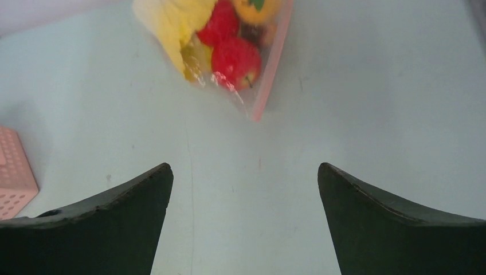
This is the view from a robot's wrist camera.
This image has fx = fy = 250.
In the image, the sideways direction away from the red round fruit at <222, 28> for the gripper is right.
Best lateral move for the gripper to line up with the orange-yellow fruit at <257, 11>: right.
